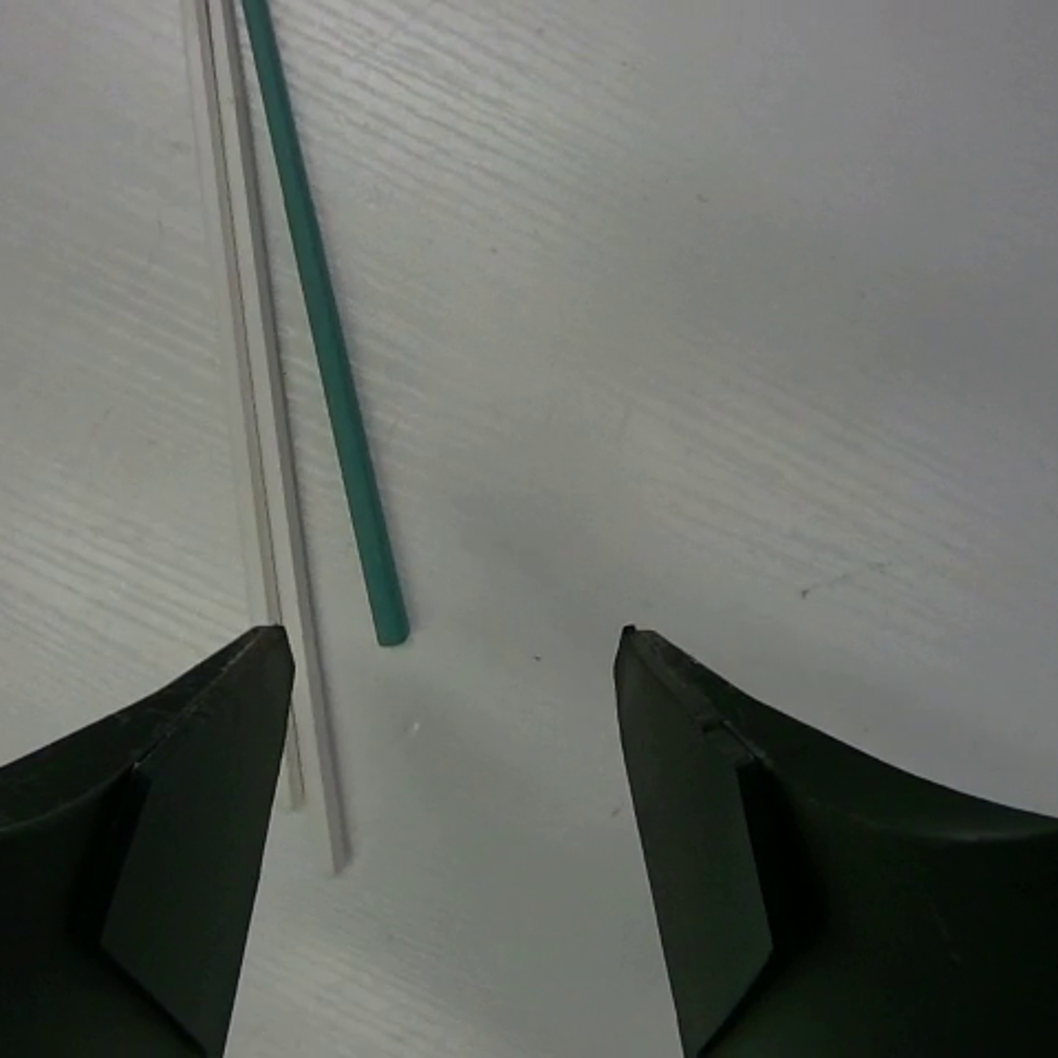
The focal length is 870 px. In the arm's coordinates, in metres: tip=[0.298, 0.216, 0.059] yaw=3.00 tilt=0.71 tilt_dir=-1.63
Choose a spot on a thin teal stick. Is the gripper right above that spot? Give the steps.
Thin teal stick: at (347, 417)
Going straight down, the gripper lands at: (469, 580)
Gap right in the image ≈ -0.027 m
Gap up in the image ≈ 0.038 m
Image right, in the arm's axes = (cos(yaw), sin(yaw)) = (cos(3.00), sin(3.00)) = (-0.990, 0.141)
Image up, in the arm's axes = (-sin(yaw), cos(yaw)) = (-0.141, -0.990)
Move = gap right · image right + gap up · image up = -0.027 · (-0.990, 0.141) + 0.038 · (-0.141, -0.990) = (0.021, -0.041) m
New position = tip + move = (0.298, 0.216) + (0.021, -0.041) = (0.319, 0.175) m
Length of the move = √(0.021² + (-0.041)²) = 0.046 m
Lined up (within 0.02 m)? 0.046 ≥ 0.02, so no
